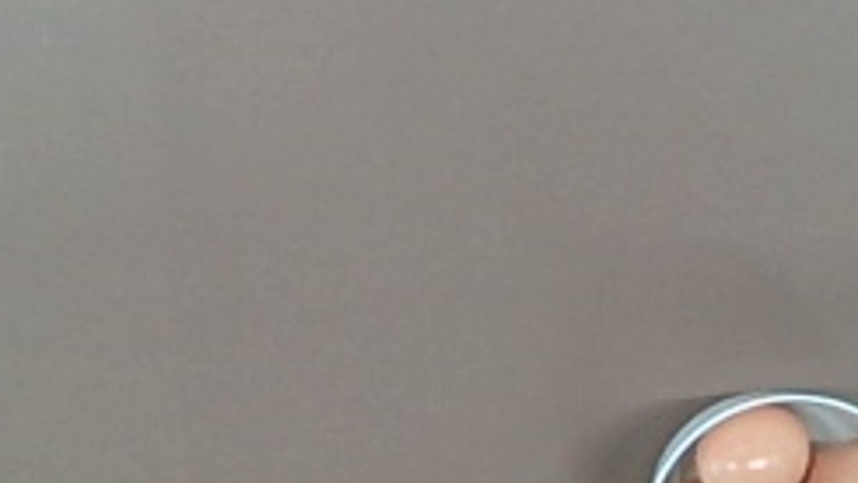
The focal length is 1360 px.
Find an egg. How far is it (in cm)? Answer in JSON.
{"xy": [754, 460], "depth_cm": 53.0}
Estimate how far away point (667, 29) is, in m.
0.554
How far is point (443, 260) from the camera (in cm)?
56.9
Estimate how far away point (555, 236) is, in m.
0.567
